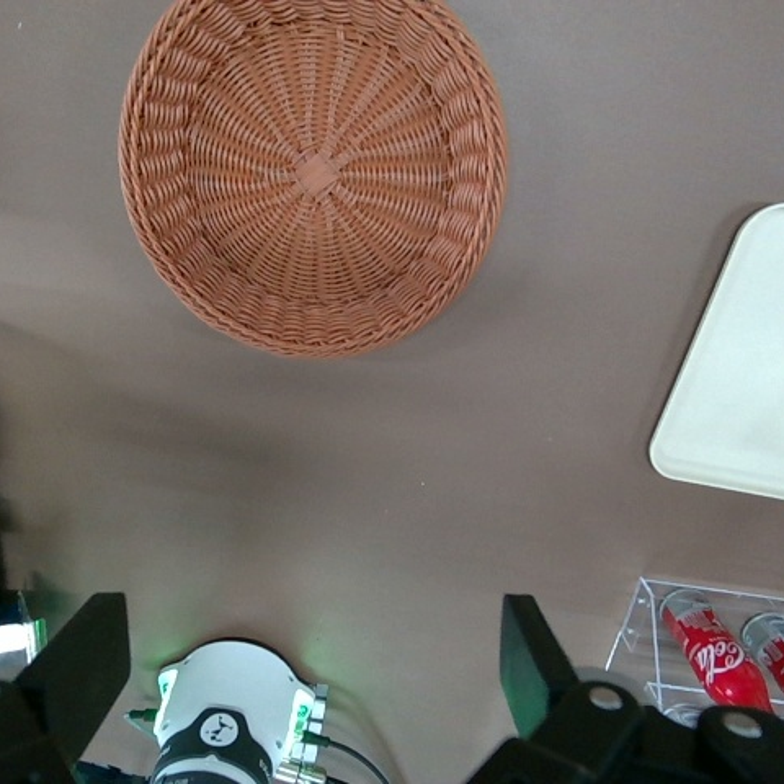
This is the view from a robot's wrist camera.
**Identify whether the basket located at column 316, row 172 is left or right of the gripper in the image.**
left

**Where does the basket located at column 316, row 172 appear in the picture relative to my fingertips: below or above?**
above

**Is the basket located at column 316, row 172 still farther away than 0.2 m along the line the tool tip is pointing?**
yes

